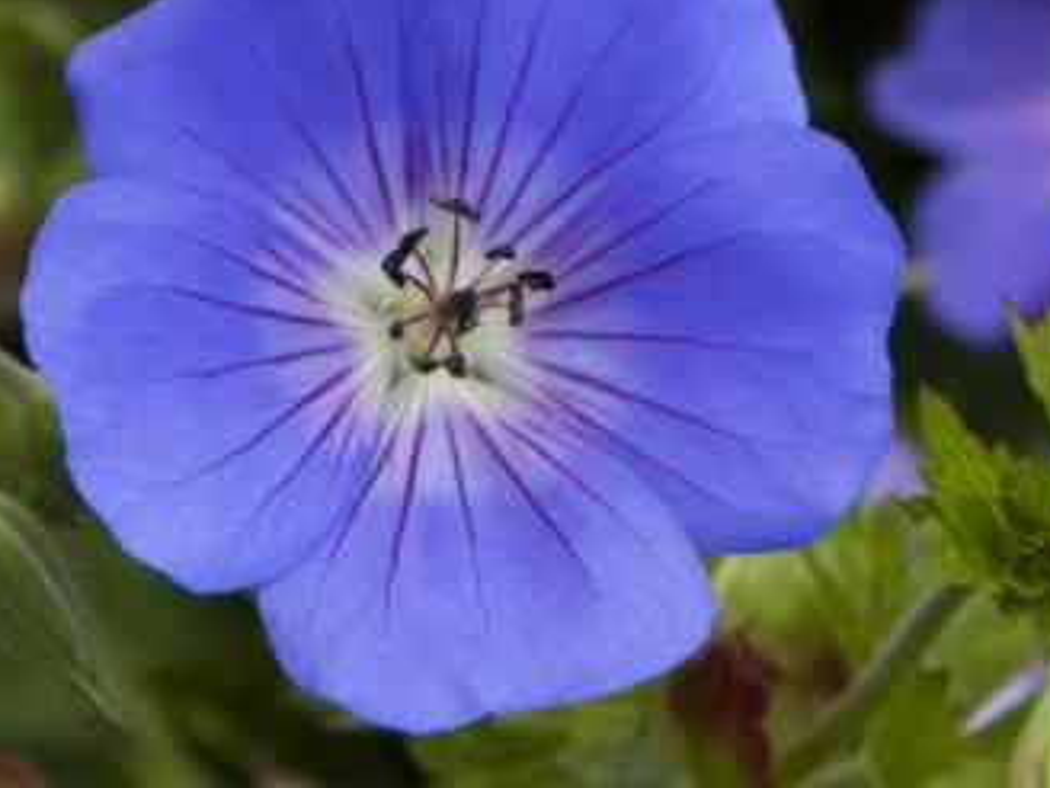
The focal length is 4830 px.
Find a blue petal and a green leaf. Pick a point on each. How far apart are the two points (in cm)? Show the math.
Blue petal: pixel (488, 581), depth: about 29.0 cm
Green leaf: pixel (1016, 539), depth: about 28.7 cm
Offset across the image: about 3.2 cm
Depth offset = 29.0 - 28.7 = 0.3 cm
Total distance = sqrt(offset across the image^2 + depth offset^2) = sqrt(3.2^2 + 0.3^2) = 3.2 cm
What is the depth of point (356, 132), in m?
0.300
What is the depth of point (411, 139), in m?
0.303
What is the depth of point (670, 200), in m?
0.297
